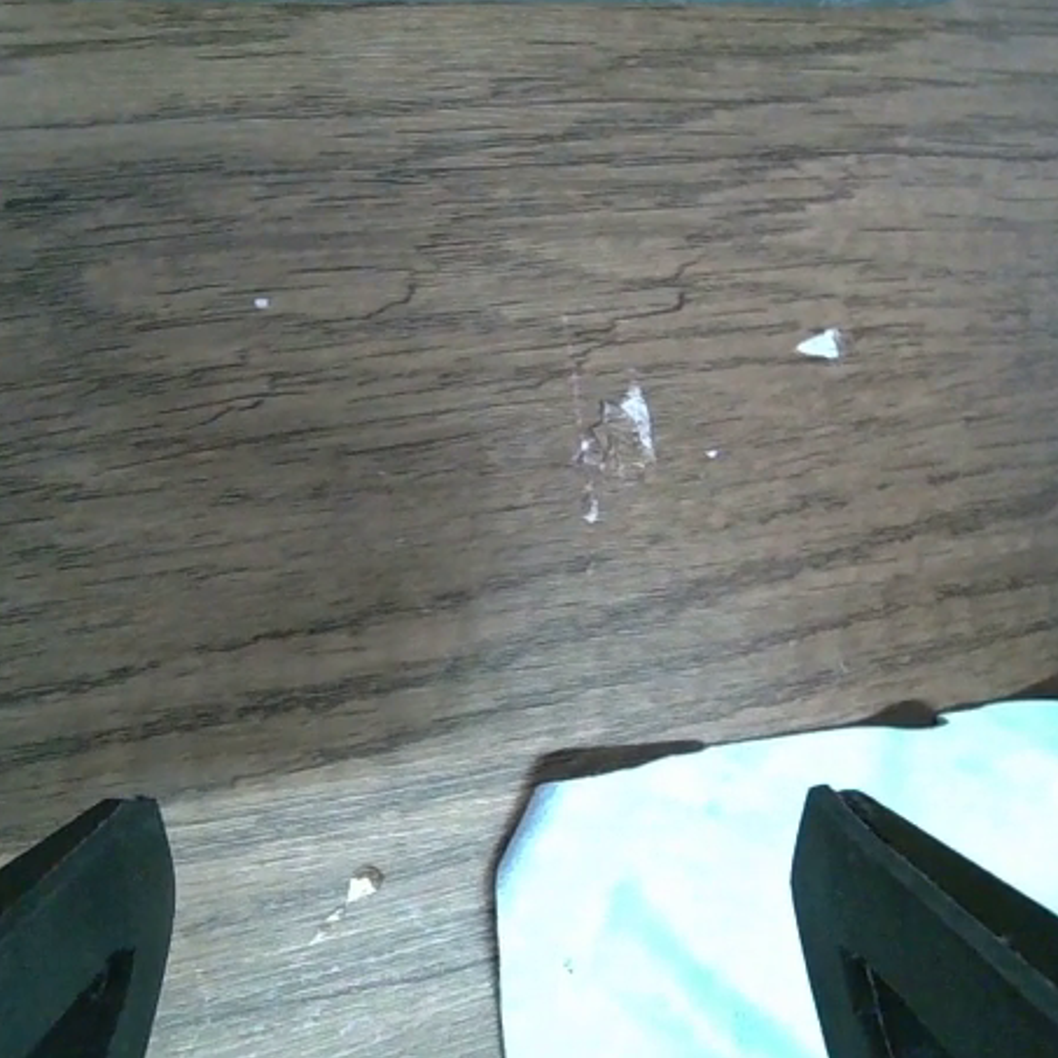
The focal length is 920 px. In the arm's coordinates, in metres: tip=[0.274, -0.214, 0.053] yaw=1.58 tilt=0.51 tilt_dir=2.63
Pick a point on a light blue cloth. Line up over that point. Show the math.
Light blue cloth: pixel (643, 881)
Going straight down, the gripper lands at: (404, 745)
Error right in the picture ≈ 0.040 m
Error up in the picture ≈ -0.025 m
Picture right, in the arm's axes = (cos(yaw), sin(yaw)) = (cos(1.58), sin(1.58)) = (-0.009, 1.000)
Picture up, in the arm's axes = (-sin(yaw), cos(yaw)) = (-1.000, -0.009)
Move = error right × picture right + error up × picture up = 0.040 × (-0.009, 1.000) + (-0.025) × (-1.000, -0.009) = (0.025, 0.040) m
Goal = tip + move = (0.274, -0.214) + (0.025, 0.040) = (0.299, -0.174) m
Length of the move = √(0.025² + 0.040²) = 0.047 m
Lined up before moving (within 0.02 m)? 0.047 ≥ 0.02, so no
